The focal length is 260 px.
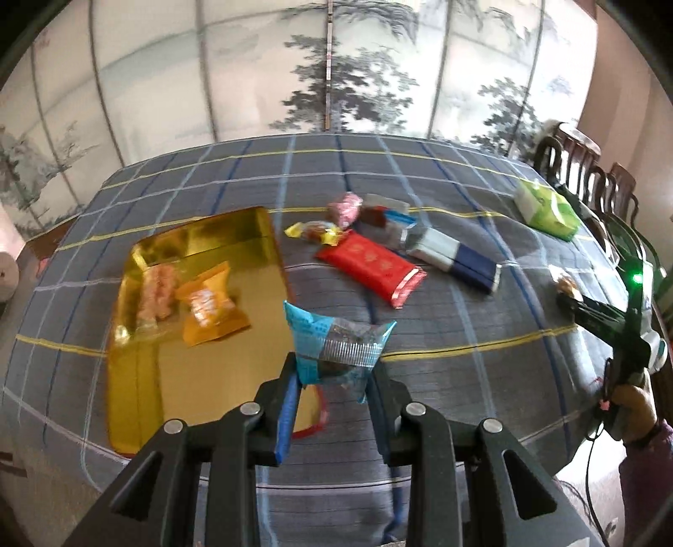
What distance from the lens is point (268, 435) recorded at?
0.069m

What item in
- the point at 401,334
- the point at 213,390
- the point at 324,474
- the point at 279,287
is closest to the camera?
the point at 324,474

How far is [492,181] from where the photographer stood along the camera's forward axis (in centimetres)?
45.9

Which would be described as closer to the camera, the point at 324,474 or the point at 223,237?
the point at 324,474

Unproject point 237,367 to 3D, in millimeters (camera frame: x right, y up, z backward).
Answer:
(-85, -69, -215)

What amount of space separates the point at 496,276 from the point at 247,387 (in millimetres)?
299

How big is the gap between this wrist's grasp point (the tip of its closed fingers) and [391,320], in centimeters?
13.1

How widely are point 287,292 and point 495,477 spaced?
23.7cm

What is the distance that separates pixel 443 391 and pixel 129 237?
0.480m

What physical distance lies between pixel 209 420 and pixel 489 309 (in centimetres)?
30.9

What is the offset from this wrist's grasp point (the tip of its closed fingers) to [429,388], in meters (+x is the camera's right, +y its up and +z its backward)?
(0.086, -0.051, -0.074)

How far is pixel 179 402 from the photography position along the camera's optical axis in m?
0.189

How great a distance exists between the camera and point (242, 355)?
0.728 ft

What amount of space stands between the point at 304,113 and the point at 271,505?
113.8 centimetres

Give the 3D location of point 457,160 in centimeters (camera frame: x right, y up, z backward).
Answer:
(29.6, 30.8, -50.5)

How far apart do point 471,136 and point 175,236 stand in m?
1.347

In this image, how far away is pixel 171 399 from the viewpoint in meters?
0.189

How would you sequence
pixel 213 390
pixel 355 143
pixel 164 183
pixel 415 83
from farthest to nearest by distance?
pixel 415 83
pixel 355 143
pixel 164 183
pixel 213 390

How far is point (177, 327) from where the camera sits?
0.229 m

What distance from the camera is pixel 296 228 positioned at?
0.997 ft

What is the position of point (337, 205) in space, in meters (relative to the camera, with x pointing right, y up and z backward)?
(0.007, 0.105, -0.306)

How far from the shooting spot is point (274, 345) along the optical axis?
22.9 centimetres

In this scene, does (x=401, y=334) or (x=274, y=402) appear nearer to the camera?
(x=274, y=402)

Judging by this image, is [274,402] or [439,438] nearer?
[439,438]

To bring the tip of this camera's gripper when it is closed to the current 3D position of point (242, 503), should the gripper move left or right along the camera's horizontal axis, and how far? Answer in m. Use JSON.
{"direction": "left", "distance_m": 0.020}

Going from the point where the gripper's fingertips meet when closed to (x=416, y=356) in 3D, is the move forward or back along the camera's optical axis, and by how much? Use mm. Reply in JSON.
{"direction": "forward", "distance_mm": 93}

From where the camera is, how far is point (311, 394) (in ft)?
0.663
